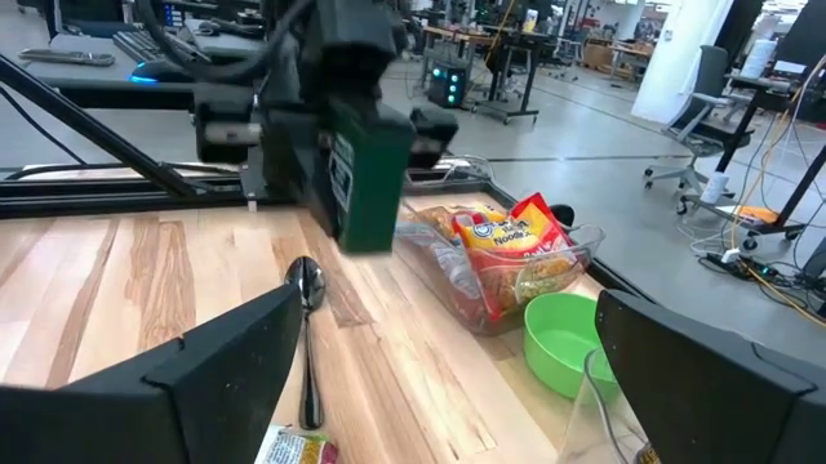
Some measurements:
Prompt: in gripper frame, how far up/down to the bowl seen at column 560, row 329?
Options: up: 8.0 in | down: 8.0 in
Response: down: 8.0 in

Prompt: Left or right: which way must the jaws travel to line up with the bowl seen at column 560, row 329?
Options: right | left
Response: right

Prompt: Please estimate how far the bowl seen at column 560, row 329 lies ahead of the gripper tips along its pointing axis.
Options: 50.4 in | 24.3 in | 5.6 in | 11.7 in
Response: 11.7 in

